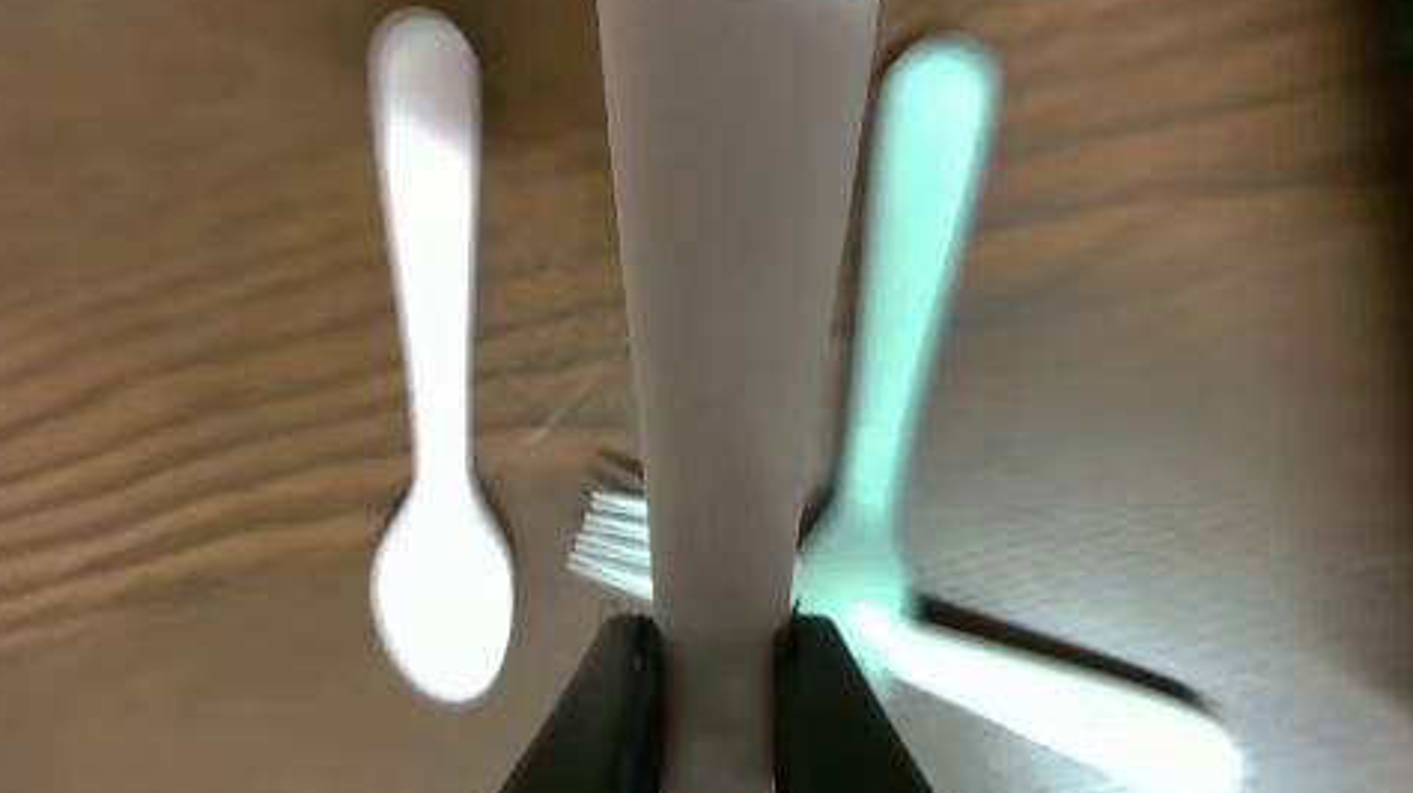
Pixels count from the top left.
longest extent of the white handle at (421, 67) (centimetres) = 10.7
